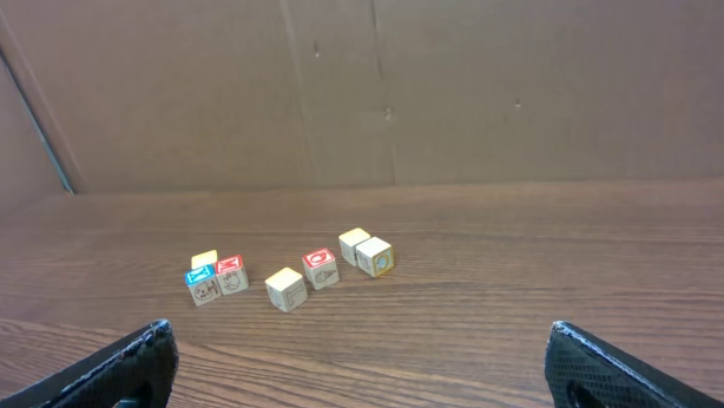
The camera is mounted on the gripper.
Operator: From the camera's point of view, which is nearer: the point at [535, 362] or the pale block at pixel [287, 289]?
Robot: point at [535, 362]
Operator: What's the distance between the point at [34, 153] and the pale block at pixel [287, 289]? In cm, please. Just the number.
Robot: 91.9
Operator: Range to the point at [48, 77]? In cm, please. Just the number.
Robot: 80.9
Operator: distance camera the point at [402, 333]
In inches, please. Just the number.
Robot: 13.7
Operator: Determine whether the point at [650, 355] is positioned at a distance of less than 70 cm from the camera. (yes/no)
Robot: yes
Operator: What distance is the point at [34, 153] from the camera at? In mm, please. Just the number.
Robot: 917
